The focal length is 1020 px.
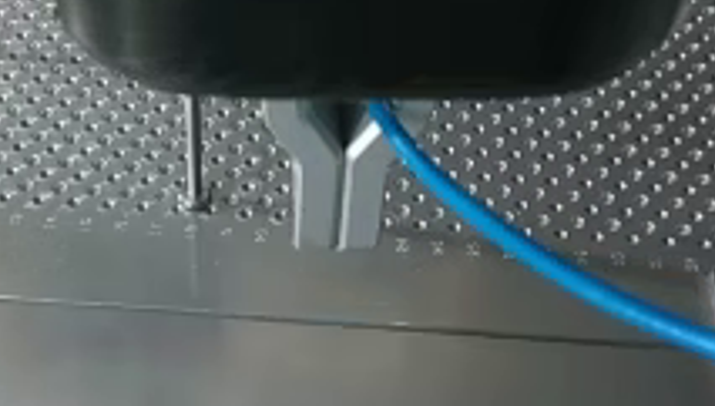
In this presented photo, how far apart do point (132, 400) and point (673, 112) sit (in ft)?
1.28

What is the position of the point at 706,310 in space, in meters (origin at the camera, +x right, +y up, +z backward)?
(0.186, -0.057, -0.575)

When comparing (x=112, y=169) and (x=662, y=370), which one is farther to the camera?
(x=112, y=169)

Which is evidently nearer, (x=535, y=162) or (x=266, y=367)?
(x=266, y=367)

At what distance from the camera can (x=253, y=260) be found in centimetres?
56.5

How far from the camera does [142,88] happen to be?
64.1 centimetres

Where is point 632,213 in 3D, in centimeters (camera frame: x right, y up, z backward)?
(15.9, -0.5, -61.6)

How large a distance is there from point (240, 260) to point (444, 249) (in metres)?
0.12

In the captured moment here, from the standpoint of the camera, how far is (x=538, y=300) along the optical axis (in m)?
0.57

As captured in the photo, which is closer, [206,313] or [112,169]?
[206,313]

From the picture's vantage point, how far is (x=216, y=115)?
63.4 centimetres

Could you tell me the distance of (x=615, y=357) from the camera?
549 mm

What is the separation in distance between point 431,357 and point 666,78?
0.920 ft

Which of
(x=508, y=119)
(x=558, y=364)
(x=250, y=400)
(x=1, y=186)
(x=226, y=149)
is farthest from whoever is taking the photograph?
(x=508, y=119)

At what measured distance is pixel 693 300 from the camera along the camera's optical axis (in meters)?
0.58

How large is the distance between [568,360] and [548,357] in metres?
0.01

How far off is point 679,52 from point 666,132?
0.08m

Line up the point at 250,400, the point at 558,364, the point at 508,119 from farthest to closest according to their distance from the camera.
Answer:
1. the point at 508,119
2. the point at 558,364
3. the point at 250,400

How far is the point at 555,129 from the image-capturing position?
65.6 centimetres

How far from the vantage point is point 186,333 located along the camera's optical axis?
529 mm

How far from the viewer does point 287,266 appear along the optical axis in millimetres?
564

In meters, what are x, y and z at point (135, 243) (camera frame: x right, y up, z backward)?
(-0.124, -0.023, -0.562)

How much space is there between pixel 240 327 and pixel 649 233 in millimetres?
244
